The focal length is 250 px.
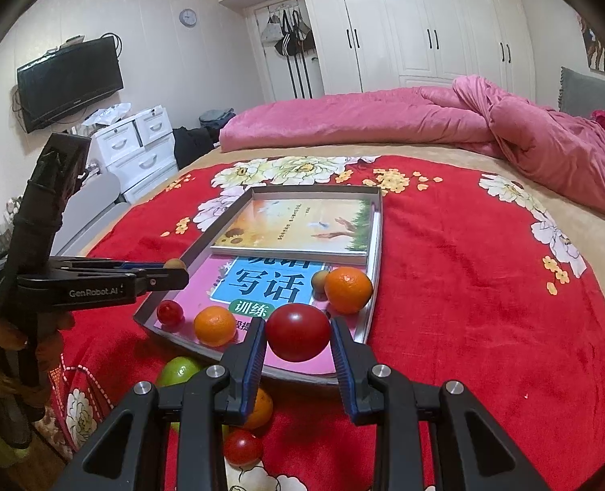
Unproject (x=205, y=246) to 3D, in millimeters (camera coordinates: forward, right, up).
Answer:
(325, -134, -1)

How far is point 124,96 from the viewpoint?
1.27 meters

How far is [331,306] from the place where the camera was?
0.23 metres

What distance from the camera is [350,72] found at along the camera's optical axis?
6.866 feet

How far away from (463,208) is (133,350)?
1.543ft

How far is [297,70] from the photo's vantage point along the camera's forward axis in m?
2.75

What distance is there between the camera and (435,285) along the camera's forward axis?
0.22 metres

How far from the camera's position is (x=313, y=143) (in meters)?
0.71

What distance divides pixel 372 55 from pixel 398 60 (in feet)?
0.87

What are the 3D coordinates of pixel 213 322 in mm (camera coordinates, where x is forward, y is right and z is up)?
(197, -77, -66)

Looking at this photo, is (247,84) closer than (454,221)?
No

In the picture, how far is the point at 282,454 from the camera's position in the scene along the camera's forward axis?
0.423 ft

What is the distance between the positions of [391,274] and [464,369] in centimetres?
12.5

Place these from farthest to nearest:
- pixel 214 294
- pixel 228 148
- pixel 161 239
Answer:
pixel 228 148 > pixel 161 239 > pixel 214 294

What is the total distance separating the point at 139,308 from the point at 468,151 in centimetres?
80.4

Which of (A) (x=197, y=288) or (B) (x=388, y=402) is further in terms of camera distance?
(A) (x=197, y=288)

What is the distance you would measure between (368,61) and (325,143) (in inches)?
82.97

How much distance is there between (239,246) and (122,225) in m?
0.37

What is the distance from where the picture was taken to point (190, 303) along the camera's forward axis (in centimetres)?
25.8

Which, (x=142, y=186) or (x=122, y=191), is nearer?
(x=122, y=191)

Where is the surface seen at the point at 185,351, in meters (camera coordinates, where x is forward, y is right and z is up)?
(0.189, -0.105, -0.094)

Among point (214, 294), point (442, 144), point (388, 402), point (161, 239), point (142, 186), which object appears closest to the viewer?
point (388, 402)

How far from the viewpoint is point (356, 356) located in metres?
0.08
